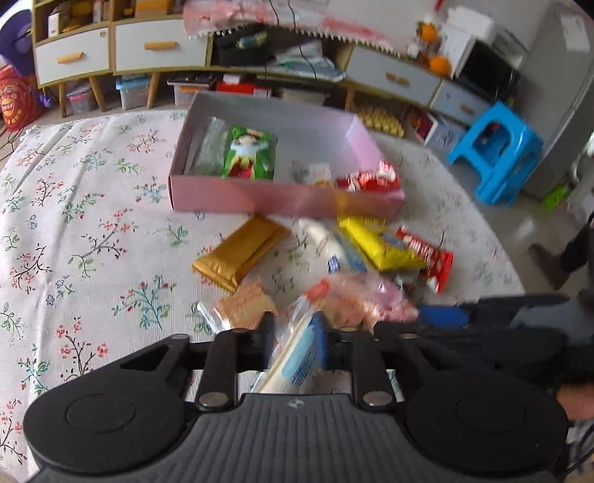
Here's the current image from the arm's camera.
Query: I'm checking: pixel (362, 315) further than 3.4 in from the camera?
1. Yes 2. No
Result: 1
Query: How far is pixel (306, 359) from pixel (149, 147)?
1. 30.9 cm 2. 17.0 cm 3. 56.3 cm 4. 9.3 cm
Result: 1
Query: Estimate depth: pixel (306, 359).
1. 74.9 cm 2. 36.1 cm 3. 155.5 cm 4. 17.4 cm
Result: 4
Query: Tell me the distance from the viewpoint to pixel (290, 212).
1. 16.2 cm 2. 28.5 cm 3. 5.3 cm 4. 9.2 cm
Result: 2
